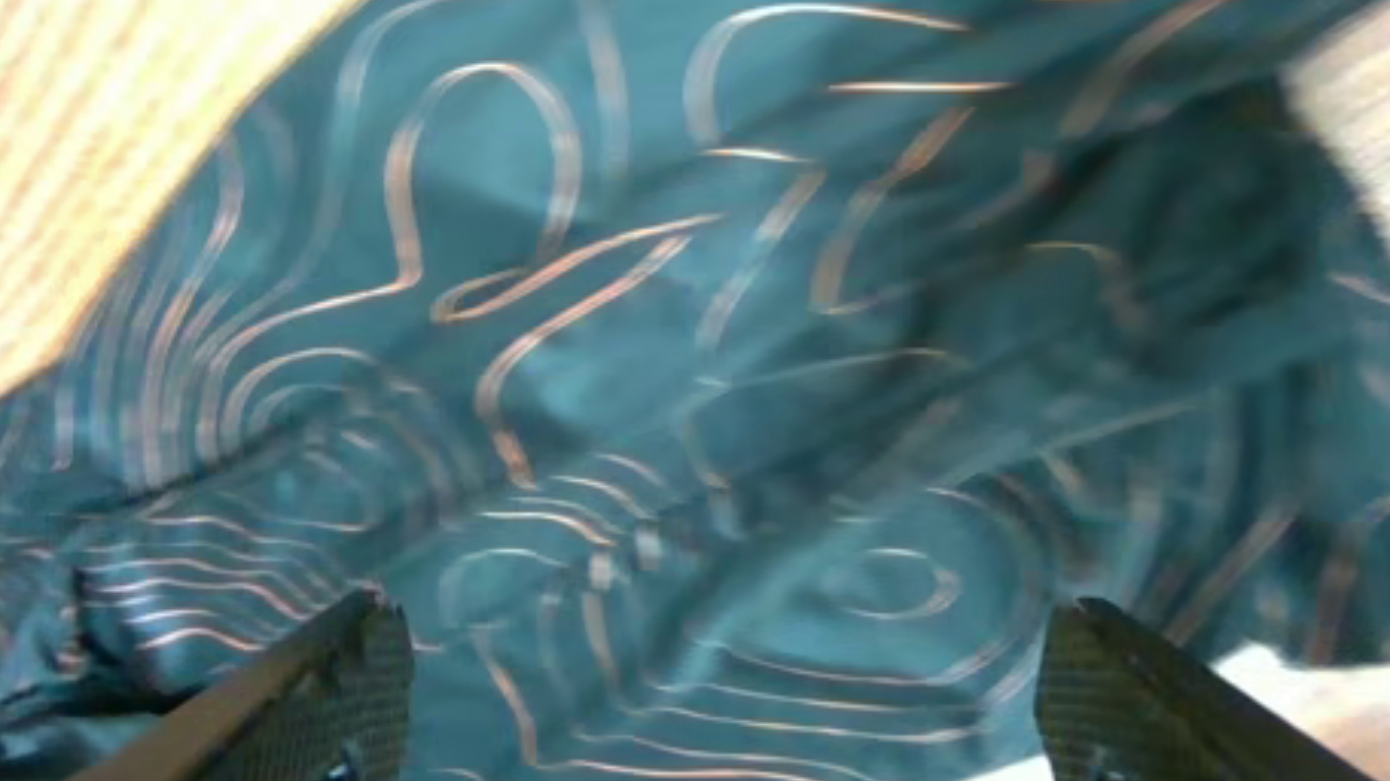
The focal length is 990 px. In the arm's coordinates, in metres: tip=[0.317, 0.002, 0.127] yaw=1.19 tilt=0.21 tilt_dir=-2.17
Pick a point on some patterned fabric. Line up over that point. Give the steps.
Patterned fabric: pixel (754, 306)
Where the gripper would land: (846, 238)
Offset right in the picture ≈ -0.020 m
Offset up in the picture ≈ -0.018 m
Picture right, in the arm's axes = (cos(yaw), sin(yaw)) = (cos(1.19), sin(1.19)) = (0.372, 0.928)
Picture up, in the arm's axes = (-sin(yaw), cos(yaw)) = (-0.928, 0.372)
Move = offset right × picture right + offset up × picture up = -0.020 × (0.372, 0.928) + (-0.018) × (-0.928, 0.372) = (0.009, -0.025) m
Target = tip + move = (0.317, 0.002) + (0.009, -0.025) = (0.326, -0.023) m
Length of the move = √(0.009² + (-0.025)²) = 0.027 m
Lined up already (within 0.02 m)? 0.027 ≥ 0.02, so no
